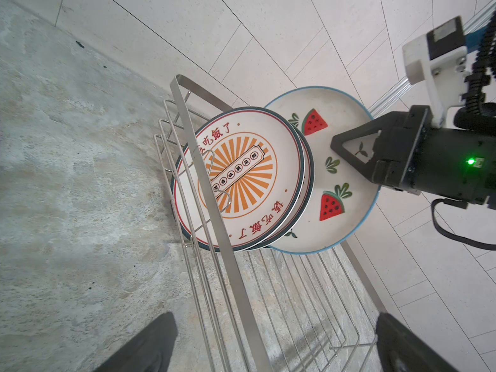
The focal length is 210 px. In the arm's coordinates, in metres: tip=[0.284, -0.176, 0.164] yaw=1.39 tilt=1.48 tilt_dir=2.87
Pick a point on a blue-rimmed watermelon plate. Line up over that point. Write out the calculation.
Blue-rimmed watermelon plate: pixel (337, 184)
Spot straight below the gripper: below the picture
Error right in the picture: about 0.086 m
Error up in the picture: about 0.185 m
Picture right, in the arm's axes = (cos(yaw), sin(yaw)) = (cos(1.39), sin(1.39)) = (0.180, 0.984)
Picture up, in the arm's axes = (-sin(yaw), cos(yaw)) = (-0.984, 0.180)
Move = error right * picture right + error up * picture up = 0.086 * (0.180, 0.984) + 0.185 * (-0.984, 0.180) = (-0.167, 0.118) m
Goal = tip + move = (0.284, -0.176) + (-0.167, 0.118) = (0.117, -0.058) m
Length of the move = sqrt((-0.167)^2 + 0.118^2) = 0.204 m
Lined up already (within 0.02 m)? 0.204 >= 0.02, so no
